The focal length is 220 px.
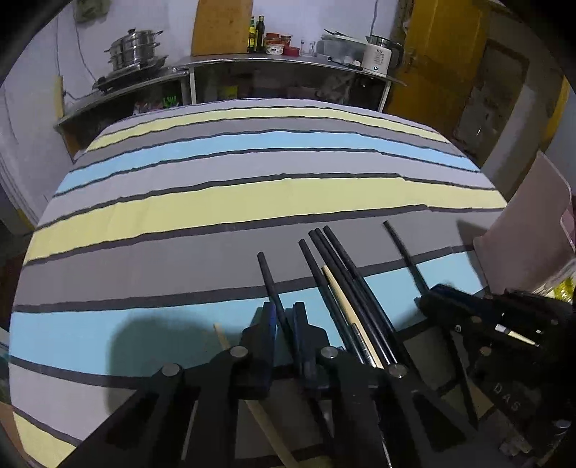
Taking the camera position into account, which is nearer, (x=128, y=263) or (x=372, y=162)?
(x=128, y=263)

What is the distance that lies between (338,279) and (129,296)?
0.139 meters

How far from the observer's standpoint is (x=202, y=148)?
21.2cm

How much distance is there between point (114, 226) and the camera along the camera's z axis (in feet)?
0.469

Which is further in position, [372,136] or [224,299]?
[372,136]

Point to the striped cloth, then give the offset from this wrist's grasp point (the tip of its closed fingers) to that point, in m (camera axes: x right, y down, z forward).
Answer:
[252, 202], offset (-0.026, -0.074, 0.040)

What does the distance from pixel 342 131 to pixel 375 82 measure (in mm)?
1228

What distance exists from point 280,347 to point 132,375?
91 millimetres

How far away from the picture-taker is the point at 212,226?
153 millimetres

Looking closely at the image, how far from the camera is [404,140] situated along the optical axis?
0.982ft

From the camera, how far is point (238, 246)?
14.6cm

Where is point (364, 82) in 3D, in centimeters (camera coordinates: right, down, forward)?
(52.9, -112.7, 108.3)

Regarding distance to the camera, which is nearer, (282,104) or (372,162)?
(372,162)

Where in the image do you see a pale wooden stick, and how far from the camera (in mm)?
(220, 336), 113 mm

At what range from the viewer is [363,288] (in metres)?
0.137

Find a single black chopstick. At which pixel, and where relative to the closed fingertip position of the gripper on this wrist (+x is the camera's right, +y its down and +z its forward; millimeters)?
(268,277), offset (-10, -18, 5)

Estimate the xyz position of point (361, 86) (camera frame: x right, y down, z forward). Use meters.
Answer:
(0.511, -1.106, 1.115)

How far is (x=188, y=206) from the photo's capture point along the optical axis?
0.162 m

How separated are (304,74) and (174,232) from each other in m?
1.362

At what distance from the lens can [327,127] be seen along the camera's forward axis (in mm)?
269
